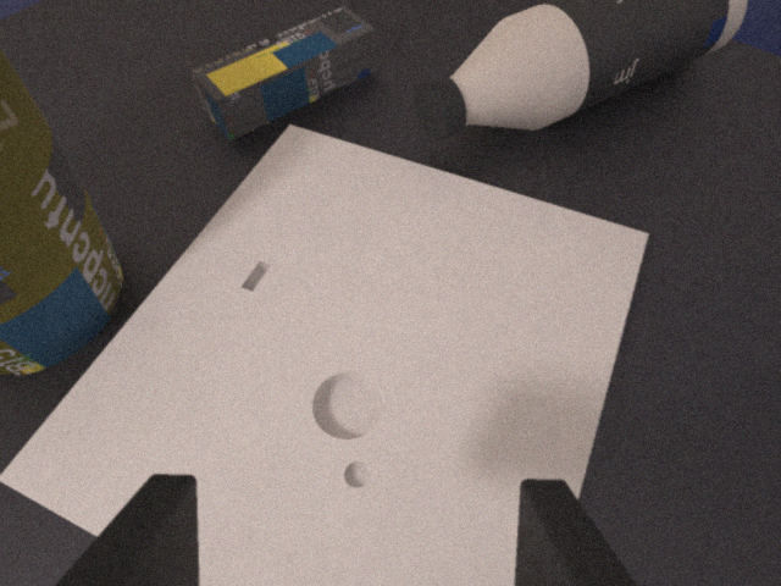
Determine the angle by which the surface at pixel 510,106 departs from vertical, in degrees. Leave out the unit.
5
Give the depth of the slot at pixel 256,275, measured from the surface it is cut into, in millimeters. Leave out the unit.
6
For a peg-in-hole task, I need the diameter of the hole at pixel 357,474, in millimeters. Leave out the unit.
10
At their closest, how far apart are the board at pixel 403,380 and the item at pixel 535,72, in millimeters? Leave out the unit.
14
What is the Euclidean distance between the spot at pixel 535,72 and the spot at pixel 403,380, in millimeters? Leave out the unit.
167
